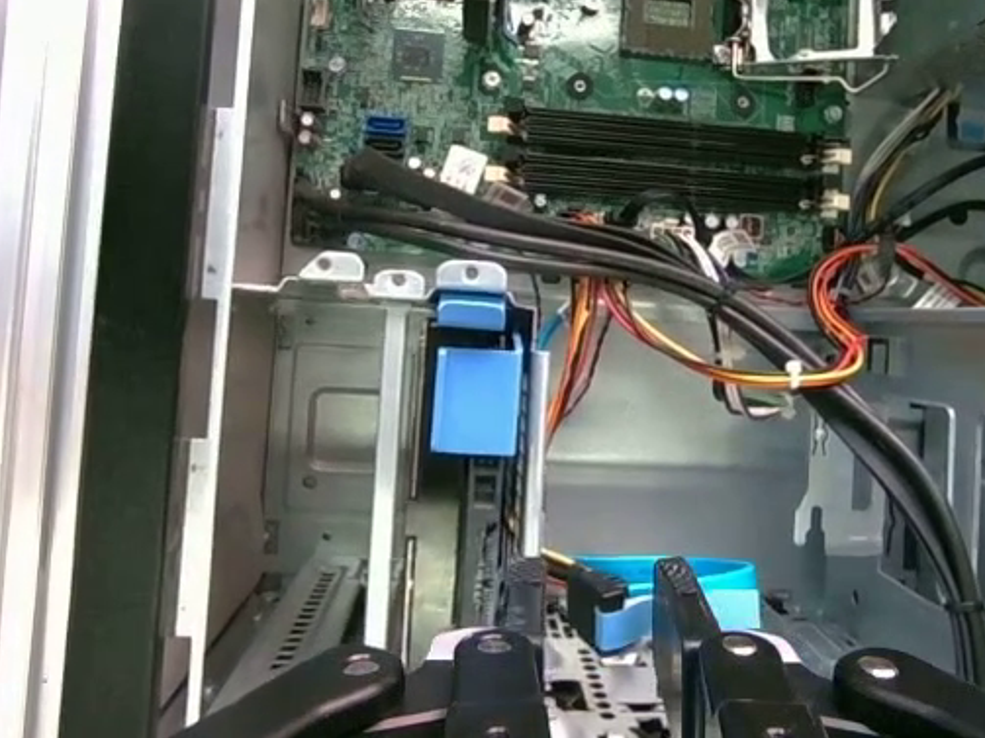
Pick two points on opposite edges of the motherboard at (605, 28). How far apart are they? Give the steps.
Actual span ≈ 24.1 cm
Edges: (305, 8), (845, 45)
Apparent span = √((845 − 305)² + (45 − 8)²) = 541 px
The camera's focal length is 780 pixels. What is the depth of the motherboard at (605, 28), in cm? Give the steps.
Distance from the camera = focal length × actual span ÷ apparent span = 780 × 24.1 ÷ 541 = 34.7 cm
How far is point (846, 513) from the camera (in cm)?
30.6
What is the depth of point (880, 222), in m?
0.34
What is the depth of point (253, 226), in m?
0.28
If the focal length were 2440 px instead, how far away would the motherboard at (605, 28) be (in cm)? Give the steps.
Distance from the camera = focal length × actual span ÷ apparent span = 2440 × 24.1 ÷ 541 = 108.7 cm
